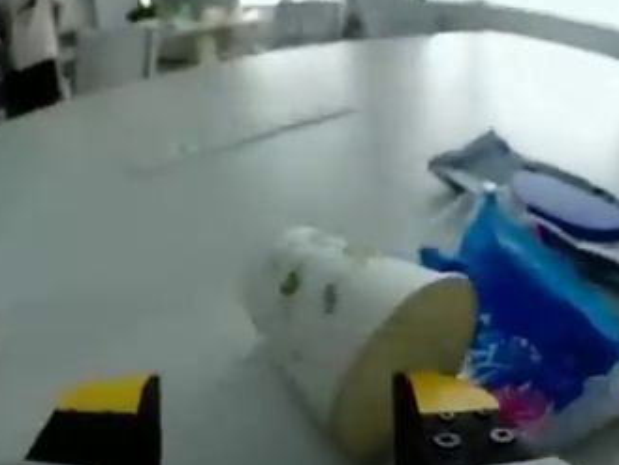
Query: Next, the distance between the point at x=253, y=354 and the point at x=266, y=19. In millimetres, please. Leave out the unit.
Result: 3239
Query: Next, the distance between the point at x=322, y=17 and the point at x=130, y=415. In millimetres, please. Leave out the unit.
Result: 2786
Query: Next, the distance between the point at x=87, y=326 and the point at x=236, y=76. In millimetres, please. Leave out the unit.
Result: 685
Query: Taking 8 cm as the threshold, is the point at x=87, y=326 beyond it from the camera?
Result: yes
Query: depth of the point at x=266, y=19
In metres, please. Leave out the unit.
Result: 2.878
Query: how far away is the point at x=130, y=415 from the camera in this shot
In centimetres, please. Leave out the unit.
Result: 8.4
